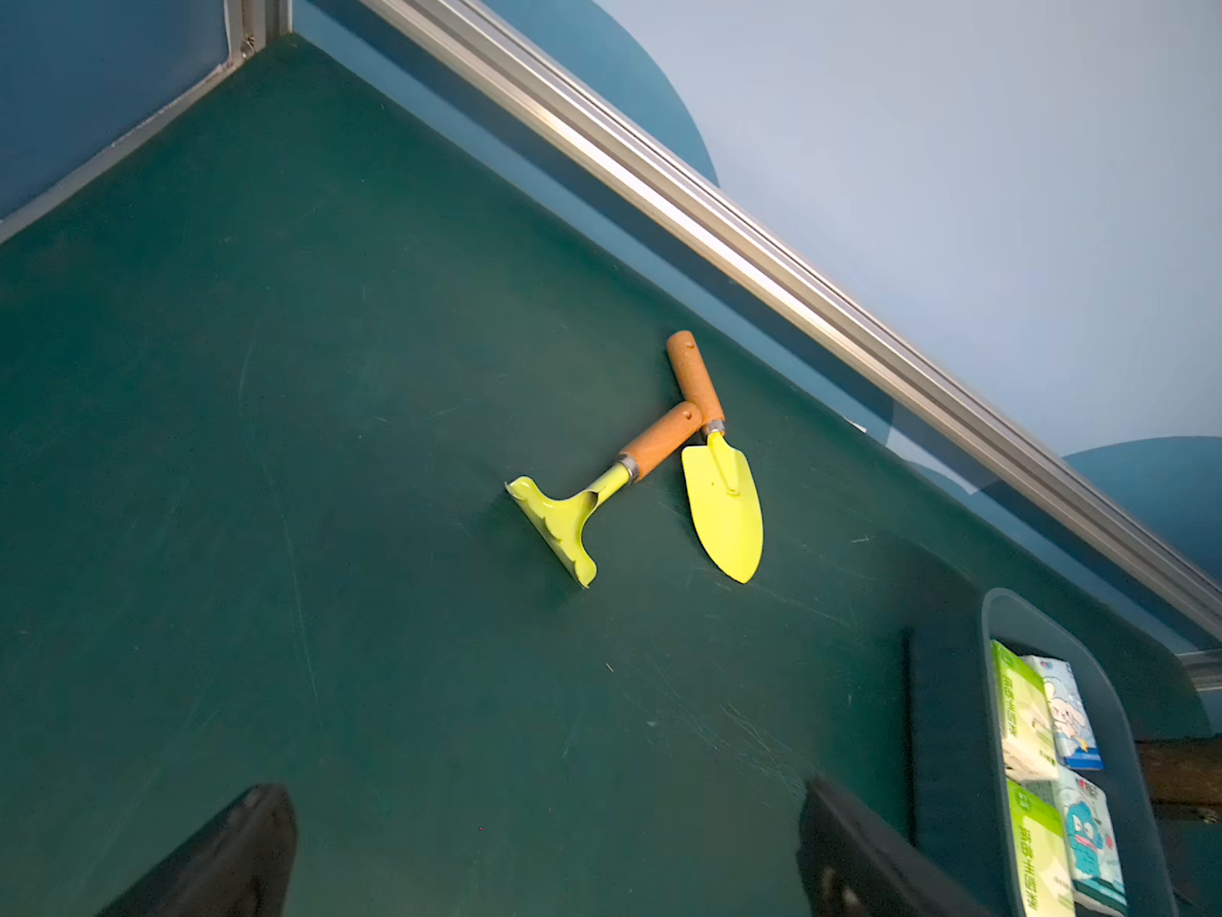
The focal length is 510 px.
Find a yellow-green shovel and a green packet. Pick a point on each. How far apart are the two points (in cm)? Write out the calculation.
Yellow-green shovel: at (717, 469), depth ≈ 36.1 cm
Green packet: at (1042, 873), depth ≈ 30.2 cm
Difference across the image ≈ 28.5 cm
Depth difference = 36.1 - 30.2 = 5.9 cm
Distance = sqrt(difference across the image^2 + depth difference^2) = sqrt(28.5^2 + 5.9^2) = 29.1 cm
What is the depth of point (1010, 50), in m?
0.310
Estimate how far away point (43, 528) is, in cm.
20.7
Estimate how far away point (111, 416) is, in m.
0.232
